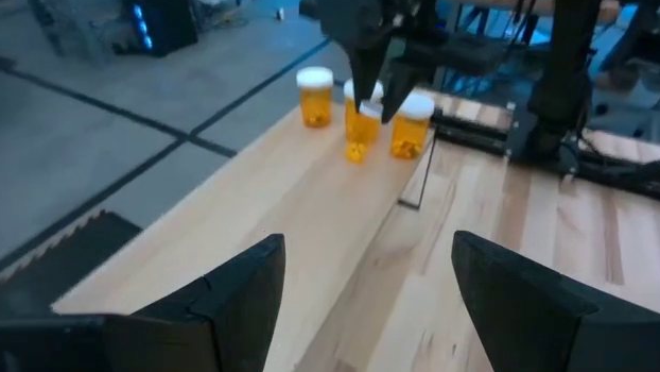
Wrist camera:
How far is the orange medicine bottle at (363, 128) away from point (401, 252)?
(A) 0.041 metres (B) 0.189 metres (C) 0.088 metres (D) 0.019 metres
Answer: (B)
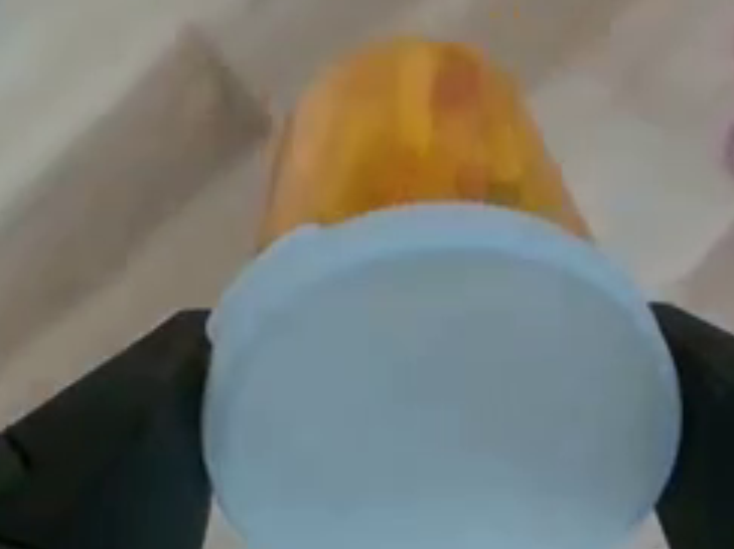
How far is point (638, 508) away from point (140, 242)?
(A) 0.092 metres (B) 0.042 metres (C) 0.200 metres (D) 0.020 metres
Answer: (C)
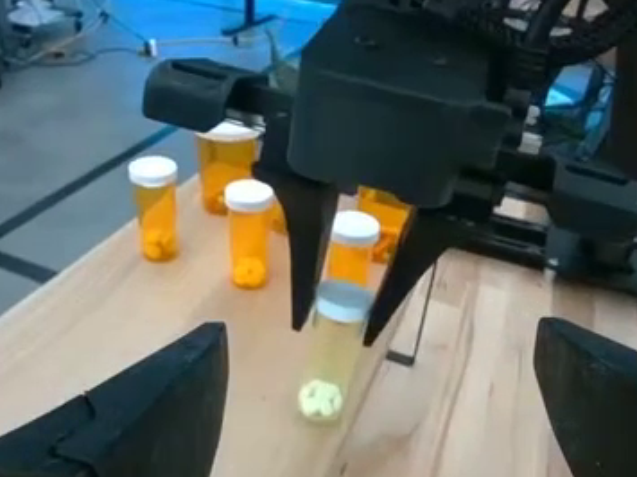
How far is the small pale yellow-green blob at (320, 400) away from the bottle at (345, 291)?
(A) 0.022 metres (B) 0.035 metres (C) 0.057 metres (D) 0.092 metres
Answer: (C)
